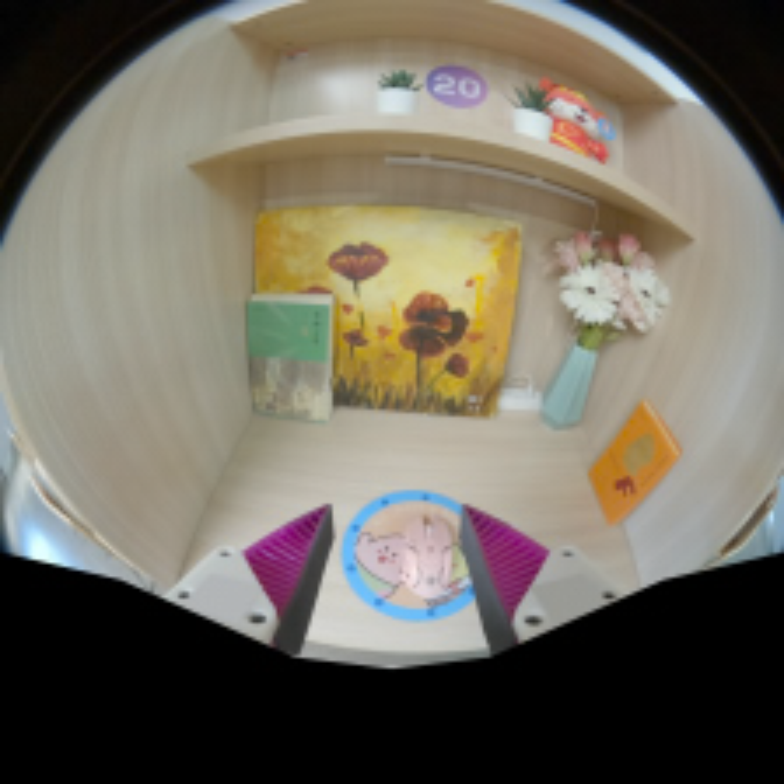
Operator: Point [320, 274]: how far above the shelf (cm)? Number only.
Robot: 27
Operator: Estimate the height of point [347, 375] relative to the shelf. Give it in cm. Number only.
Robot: 8
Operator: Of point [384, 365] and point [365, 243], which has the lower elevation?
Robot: point [384, 365]
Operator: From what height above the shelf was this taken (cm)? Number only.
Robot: 42
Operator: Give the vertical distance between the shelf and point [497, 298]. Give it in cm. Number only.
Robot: 25
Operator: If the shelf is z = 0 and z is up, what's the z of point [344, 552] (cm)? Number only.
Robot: 0
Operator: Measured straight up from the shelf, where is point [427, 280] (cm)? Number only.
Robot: 27
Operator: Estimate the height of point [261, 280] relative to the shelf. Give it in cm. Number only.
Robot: 26
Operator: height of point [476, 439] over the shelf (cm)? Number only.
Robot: 0
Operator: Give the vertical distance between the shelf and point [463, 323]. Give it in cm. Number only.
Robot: 20
